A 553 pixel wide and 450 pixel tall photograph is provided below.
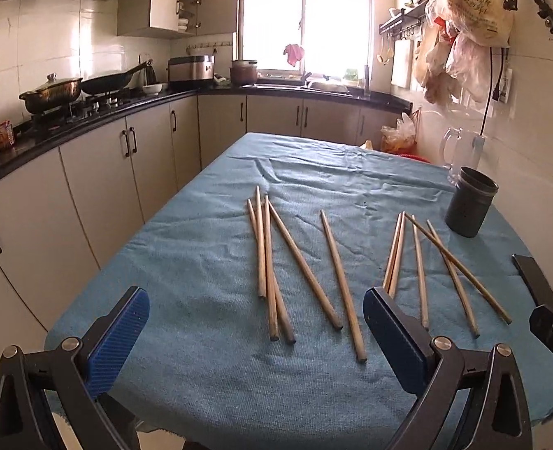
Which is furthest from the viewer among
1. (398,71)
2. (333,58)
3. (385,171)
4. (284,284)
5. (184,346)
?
(333,58)

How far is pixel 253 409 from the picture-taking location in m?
0.140

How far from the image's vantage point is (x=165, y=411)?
0.422 ft

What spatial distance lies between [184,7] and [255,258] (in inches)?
95.45

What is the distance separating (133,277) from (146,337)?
78 mm

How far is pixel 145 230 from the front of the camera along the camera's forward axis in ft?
0.971

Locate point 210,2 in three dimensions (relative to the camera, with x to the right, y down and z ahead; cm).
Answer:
(-52.8, -191.5, 149.1)

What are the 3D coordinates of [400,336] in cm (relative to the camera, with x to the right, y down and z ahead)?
(4.5, 4.0, 7.6)

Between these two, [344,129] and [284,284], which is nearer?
[284,284]

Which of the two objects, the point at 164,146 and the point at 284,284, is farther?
the point at 164,146

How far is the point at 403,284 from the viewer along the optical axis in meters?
0.260

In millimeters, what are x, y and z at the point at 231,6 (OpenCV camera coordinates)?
(-338, -1837, 1521)

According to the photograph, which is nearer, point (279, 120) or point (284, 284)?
point (284, 284)

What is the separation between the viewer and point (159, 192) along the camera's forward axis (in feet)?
4.346

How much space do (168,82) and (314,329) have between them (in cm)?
186.3

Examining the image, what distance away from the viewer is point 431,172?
59.6 cm

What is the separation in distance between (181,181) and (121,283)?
1.467 m

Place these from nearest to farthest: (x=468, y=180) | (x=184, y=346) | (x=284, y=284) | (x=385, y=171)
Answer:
(x=184, y=346)
(x=284, y=284)
(x=468, y=180)
(x=385, y=171)

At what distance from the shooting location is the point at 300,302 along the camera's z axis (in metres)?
0.234

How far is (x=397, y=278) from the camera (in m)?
0.268

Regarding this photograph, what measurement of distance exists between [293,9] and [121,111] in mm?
1711

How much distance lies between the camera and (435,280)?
267 millimetres

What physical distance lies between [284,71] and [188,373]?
2.251 meters
